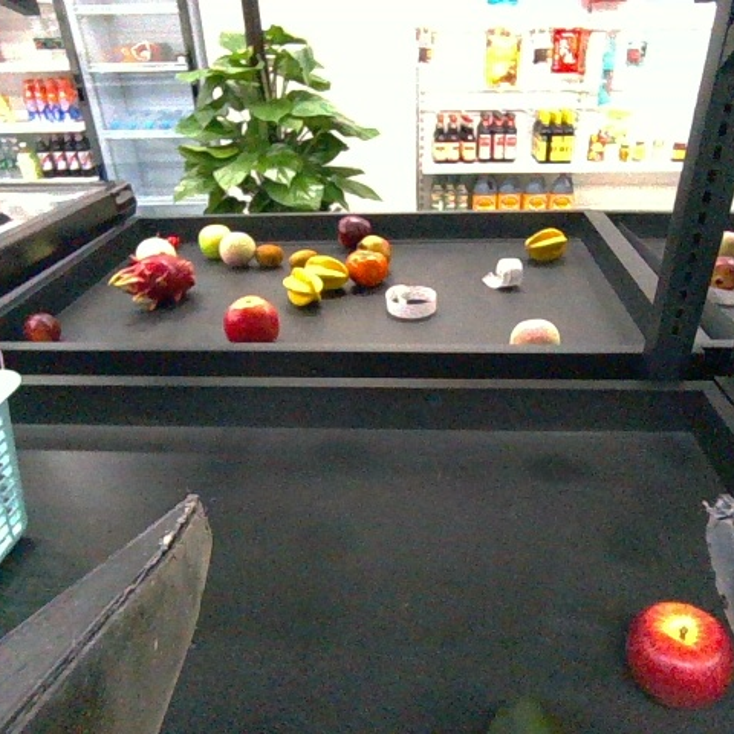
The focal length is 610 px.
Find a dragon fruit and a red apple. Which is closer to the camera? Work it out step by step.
Dragon fruit: at (156, 280), depth ≈ 113.4 cm
Red apple: at (251, 320), depth ≈ 100.2 cm
Depths: 100.2 < 113.4
Answer: red apple
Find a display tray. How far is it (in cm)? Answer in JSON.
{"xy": [595, 314], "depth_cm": 112.8}
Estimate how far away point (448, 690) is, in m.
0.51
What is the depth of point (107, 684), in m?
0.07
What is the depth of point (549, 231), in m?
1.37
